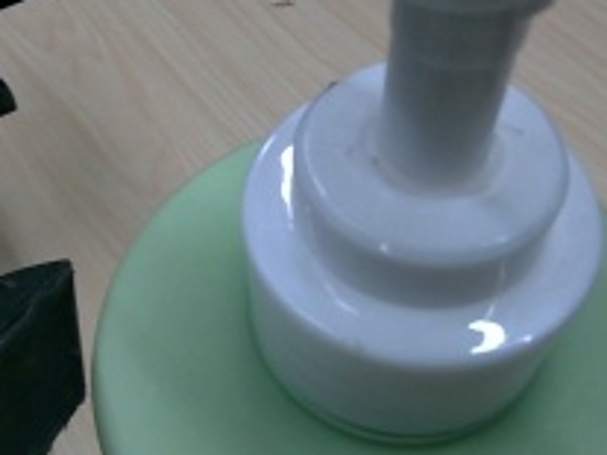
Q1. Pixel [300, 412] — depth in metres?
A1. 0.08 metres

Q2. Compute the depth of pixel [142, 83] in camera coordinates. (in metres)
A2. 0.39 metres

Q3. I'm trying to tell which is farther from the camera, pixel [499, 435] or pixel [57, 453].
A3. Pixel [57, 453]

Q4. Pixel [133, 63] nearer to the lens than pixel [505, 441]? True or false?
A4. False

Q5. What's the z-distance of pixel [200, 68] from the camera in metres?
A5. 0.39 metres

Q6. What distance separates pixel [57, 453] from pixel [133, 63] in metres?
A6. 0.24 metres

